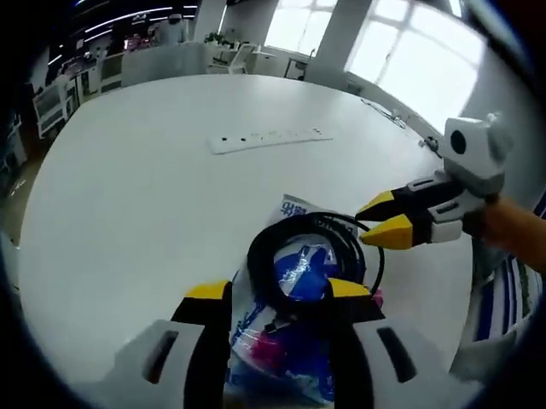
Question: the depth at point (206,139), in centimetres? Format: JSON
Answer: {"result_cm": 27.6}

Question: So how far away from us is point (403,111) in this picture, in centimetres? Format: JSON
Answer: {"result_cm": 163.9}

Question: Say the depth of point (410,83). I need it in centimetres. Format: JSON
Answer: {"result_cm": 141.6}

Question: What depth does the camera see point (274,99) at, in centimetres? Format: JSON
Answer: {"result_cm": 49.8}

